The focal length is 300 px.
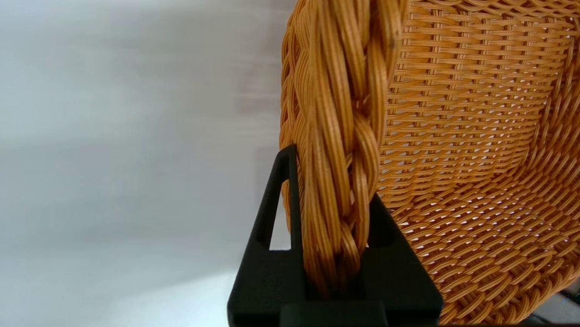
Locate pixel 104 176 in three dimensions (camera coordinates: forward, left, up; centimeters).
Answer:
(15.8, 9.7, -0.7)

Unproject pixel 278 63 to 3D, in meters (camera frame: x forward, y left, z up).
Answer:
(0.179, 0.007, 0.059)

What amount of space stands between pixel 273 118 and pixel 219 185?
2.14 inches

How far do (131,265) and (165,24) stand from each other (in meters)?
0.141

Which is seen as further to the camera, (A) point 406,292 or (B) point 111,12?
(B) point 111,12

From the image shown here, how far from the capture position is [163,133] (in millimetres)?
164

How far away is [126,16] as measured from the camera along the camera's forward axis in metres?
0.136

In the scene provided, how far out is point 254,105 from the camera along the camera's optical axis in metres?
0.182

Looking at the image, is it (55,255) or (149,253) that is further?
(149,253)

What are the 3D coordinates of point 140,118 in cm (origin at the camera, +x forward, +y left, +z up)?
(15.6, 7.7, 2.3)

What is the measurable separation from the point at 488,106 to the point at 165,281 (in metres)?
0.262

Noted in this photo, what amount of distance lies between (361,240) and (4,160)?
0.159 m

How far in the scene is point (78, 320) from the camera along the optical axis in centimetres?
18.3

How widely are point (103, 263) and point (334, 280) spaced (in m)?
0.161

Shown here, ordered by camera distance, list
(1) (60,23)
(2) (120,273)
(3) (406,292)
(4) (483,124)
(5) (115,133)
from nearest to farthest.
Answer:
1. (3) (406,292)
2. (1) (60,23)
3. (5) (115,133)
4. (2) (120,273)
5. (4) (483,124)

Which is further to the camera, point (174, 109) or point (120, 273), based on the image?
point (120, 273)

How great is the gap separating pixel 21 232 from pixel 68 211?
22mm

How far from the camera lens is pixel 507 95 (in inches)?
8.91

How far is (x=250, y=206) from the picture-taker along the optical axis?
21.0cm

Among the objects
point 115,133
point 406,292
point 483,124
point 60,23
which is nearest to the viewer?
point 406,292

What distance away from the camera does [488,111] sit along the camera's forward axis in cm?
22.3

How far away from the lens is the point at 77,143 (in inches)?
5.78

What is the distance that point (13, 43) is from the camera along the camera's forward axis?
12.3 centimetres
